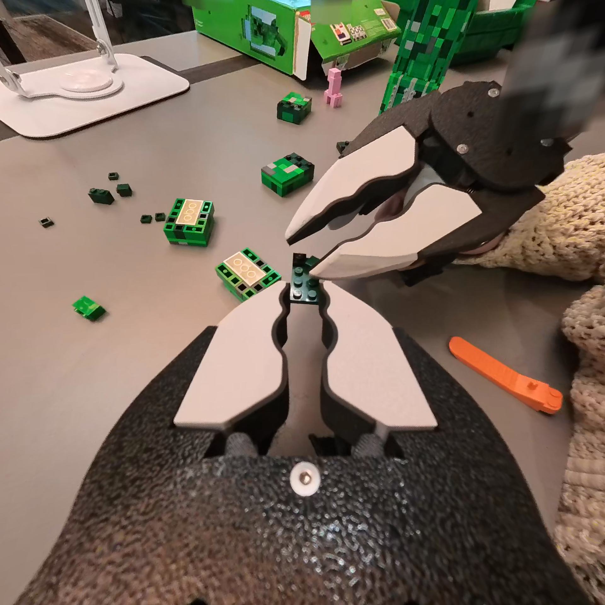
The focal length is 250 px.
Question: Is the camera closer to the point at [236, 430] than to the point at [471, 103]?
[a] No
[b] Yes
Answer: [b] Yes

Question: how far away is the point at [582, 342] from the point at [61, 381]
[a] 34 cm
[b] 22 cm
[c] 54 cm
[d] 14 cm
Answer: [a] 34 cm

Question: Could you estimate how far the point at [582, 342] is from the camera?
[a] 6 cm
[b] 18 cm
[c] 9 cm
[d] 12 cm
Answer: [b] 18 cm

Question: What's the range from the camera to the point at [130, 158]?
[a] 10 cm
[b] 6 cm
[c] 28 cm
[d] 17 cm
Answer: [c] 28 cm

